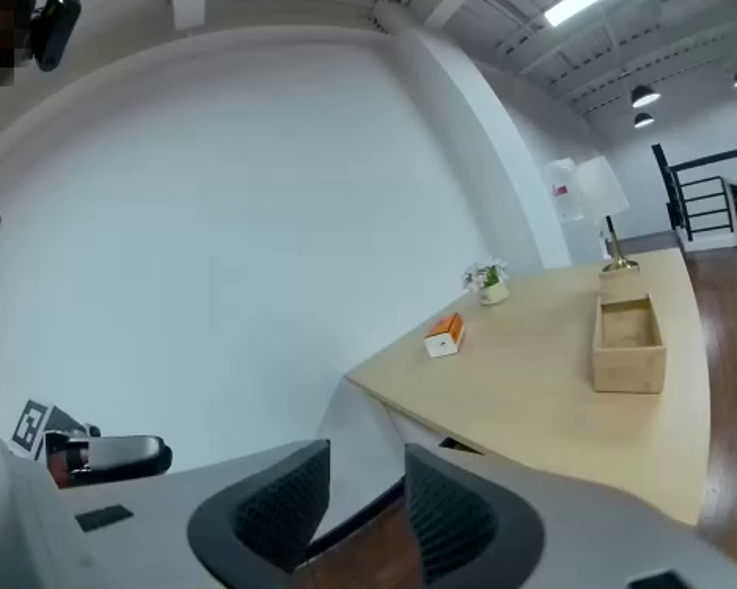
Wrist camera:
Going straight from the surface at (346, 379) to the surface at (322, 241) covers 59.1 centimetres.
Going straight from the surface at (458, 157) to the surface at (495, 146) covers 26.1 centimetres.
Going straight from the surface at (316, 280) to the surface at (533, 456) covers 88.8 centimetres.
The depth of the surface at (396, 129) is 126.7 centimetres.
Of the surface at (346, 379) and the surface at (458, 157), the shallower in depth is the surface at (346, 379).
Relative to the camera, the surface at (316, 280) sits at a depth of 96.1 centimetres.
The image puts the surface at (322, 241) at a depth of 99.4 centimetres.
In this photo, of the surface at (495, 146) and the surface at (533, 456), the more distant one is the surface at (495, 146).
